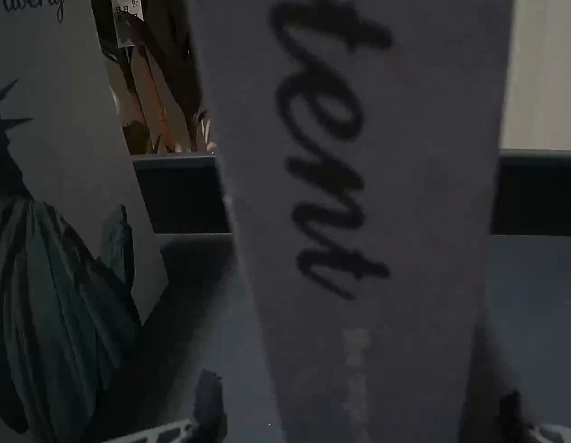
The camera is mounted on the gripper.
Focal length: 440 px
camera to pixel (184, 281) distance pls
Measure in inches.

10.4 in.

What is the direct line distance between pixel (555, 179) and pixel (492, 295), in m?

0.090 m.

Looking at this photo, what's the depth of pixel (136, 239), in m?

0.240 m.

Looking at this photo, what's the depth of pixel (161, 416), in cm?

17.3 cm.

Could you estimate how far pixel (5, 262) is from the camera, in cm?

15.0 cm.

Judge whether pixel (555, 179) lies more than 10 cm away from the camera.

Yep.

